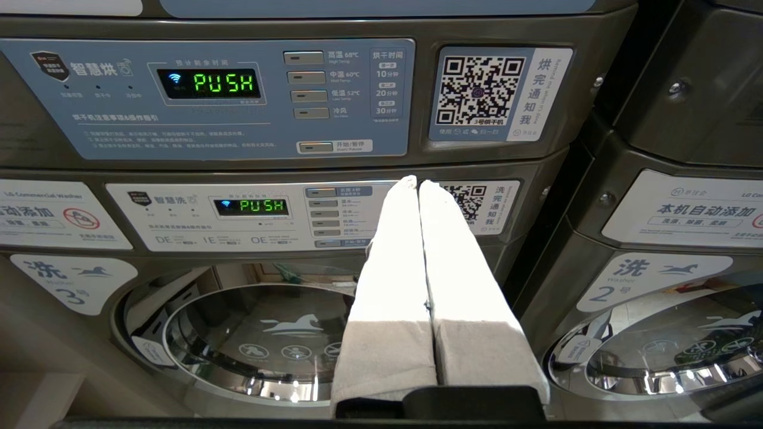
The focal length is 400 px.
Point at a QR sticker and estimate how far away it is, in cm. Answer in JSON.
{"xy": [480, 78], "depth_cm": 30.1}
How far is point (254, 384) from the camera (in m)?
0.755
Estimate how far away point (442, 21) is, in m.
0.261
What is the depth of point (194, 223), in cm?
40.1
